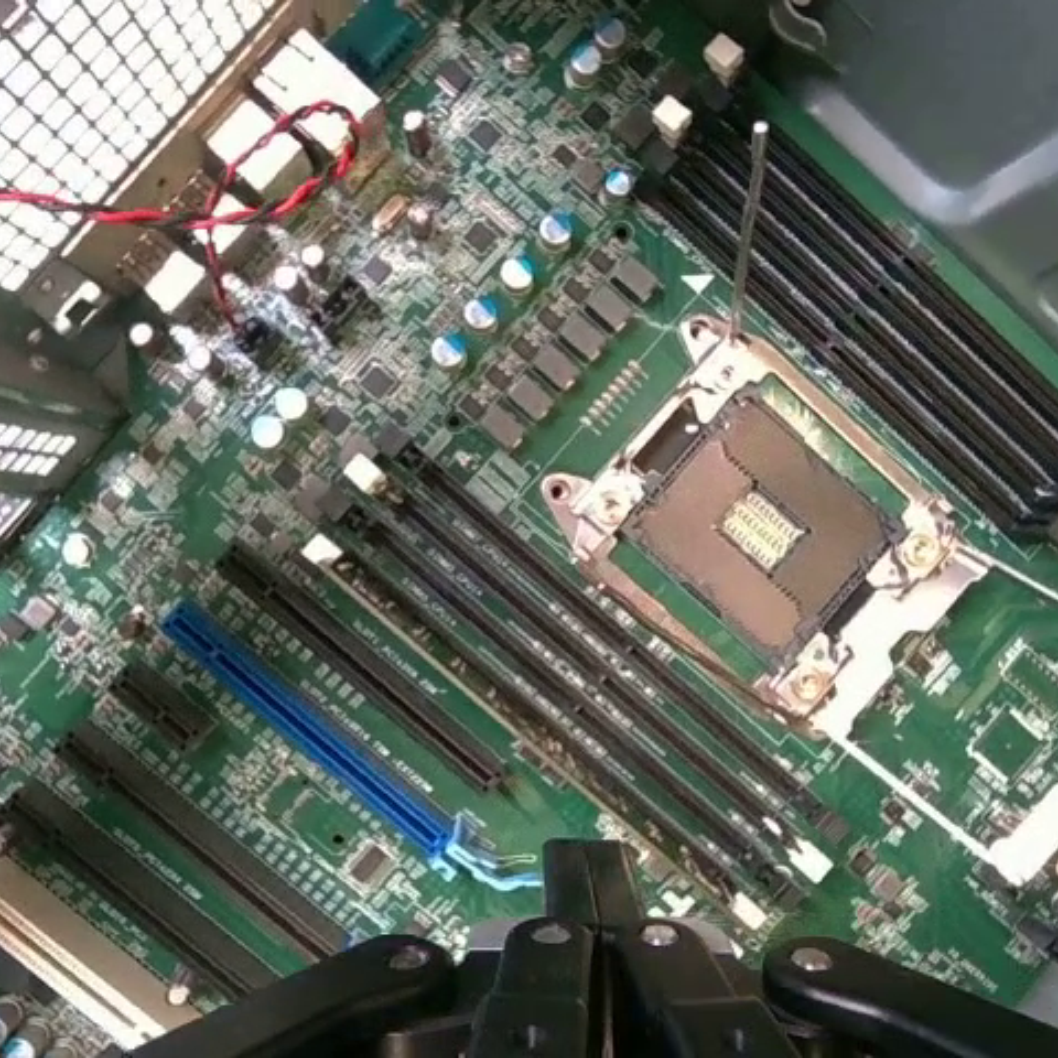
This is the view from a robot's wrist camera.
Please tell me the depth of the processor socket at pixel 765,519 as seen from the camera. 9.2 inches
Planning a pinch grasp on the processor socket at pixel 765,519: how wide is it? 2.3 inches
